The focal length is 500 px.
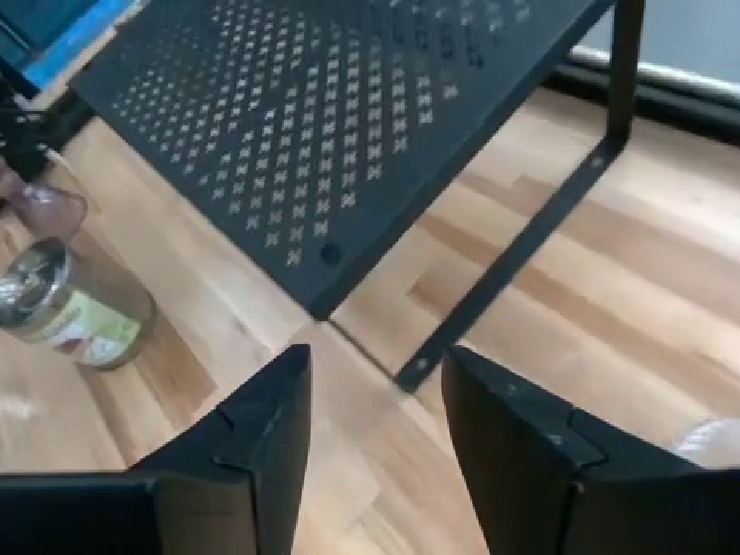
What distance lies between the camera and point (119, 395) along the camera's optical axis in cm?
37.6

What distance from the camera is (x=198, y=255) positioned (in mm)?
418

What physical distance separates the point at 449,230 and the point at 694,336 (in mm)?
149

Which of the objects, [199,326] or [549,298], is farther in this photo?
[199,326]

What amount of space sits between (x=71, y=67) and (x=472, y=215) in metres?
0.674

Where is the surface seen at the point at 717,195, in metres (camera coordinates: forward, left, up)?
(0.290, -0.193, 0.046)

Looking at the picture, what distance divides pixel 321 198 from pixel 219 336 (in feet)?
0.655

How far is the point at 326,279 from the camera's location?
7.39 inches

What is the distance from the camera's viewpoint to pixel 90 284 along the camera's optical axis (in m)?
0.348

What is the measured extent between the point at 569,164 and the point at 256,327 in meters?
0.240

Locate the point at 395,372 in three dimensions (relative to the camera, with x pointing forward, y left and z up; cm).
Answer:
(30.4, -1.5, -5.7)

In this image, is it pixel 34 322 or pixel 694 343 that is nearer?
pixel 694 343

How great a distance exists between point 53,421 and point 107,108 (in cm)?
25.5

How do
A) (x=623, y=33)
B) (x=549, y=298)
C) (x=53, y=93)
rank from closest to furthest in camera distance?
(x=623, y=33) → (x=549, y=298) → (x=53, y=93)

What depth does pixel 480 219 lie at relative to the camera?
33.5 cm

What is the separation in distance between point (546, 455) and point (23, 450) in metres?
0.456

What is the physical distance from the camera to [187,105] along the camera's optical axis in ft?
0.917

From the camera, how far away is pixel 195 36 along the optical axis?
316 millimetres

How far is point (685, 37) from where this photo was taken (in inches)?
13.42

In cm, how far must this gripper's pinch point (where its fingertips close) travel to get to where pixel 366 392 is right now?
20.3

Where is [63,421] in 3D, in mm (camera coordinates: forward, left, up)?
(384, 247, -116)

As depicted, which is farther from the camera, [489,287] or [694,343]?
[489,287]

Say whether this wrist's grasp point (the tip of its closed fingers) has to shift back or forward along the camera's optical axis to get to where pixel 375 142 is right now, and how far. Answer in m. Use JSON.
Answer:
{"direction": "forward", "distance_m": 0.102}

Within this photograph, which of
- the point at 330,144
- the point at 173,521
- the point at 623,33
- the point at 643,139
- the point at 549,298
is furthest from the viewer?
the point at 643,139

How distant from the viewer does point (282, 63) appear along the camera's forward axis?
264mm

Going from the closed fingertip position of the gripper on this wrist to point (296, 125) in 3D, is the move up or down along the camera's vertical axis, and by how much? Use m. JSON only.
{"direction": "up", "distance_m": 0.091}

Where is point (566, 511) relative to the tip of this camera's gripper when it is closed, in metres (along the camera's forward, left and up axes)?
(-0.048, -0.020, -0.010)
